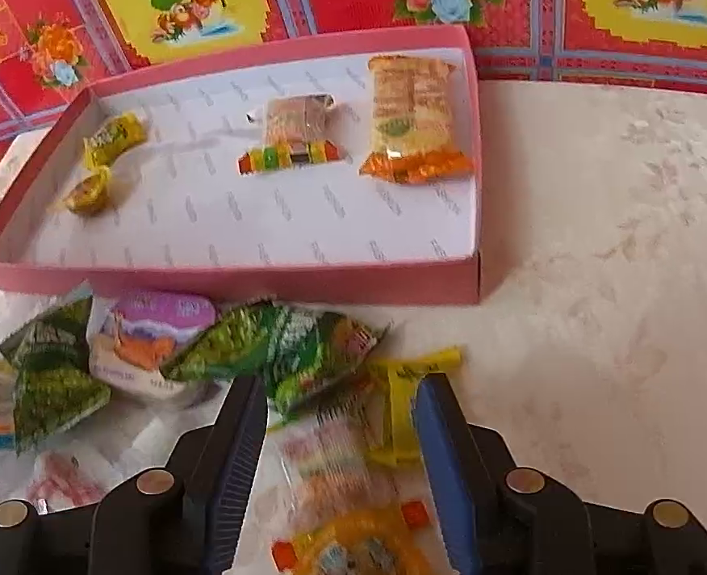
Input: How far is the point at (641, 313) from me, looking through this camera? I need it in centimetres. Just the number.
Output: 17.4
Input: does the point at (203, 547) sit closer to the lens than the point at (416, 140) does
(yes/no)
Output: Yes.
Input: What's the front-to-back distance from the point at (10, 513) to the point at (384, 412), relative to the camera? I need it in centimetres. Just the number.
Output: 9.9
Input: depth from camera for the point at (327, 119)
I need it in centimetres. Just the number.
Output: 27.4
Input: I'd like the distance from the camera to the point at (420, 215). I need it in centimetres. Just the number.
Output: 22.3
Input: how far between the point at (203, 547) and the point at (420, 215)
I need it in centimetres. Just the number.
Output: 18.0
